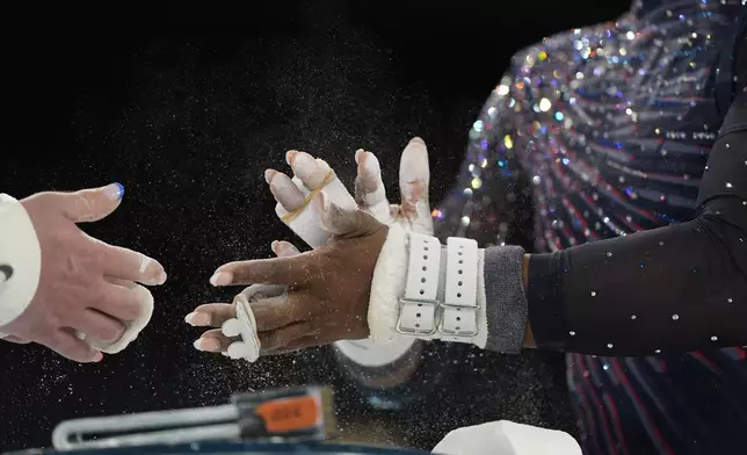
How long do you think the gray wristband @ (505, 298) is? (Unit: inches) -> 3.1 in or so.
